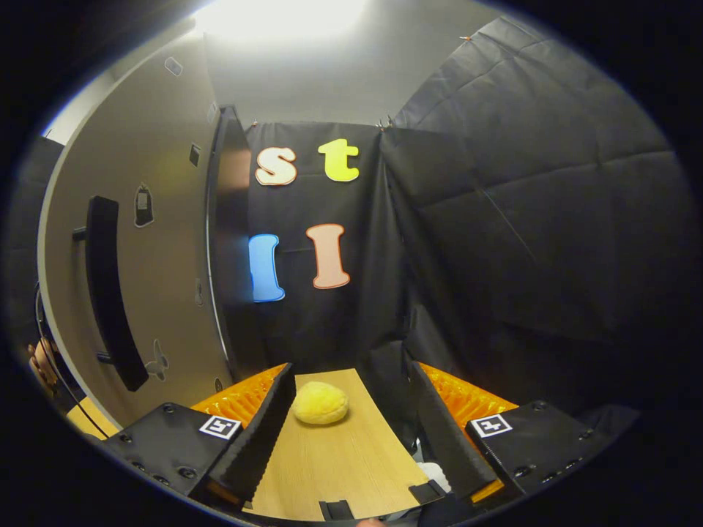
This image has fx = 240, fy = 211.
From where this photo was taken, how far away is the surface at (386,296), in cm? Roughly is fine. Answer in JSON.

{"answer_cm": 103}

Camera distance of the surface at (345,232), in cm? Roughly is fine. Answer in JSON.

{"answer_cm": 103}

Which of the two, the surface at (419,353) or the surface at (466,442), is further from the camera? Answer in JSON.

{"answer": "surface at (419,353)"}

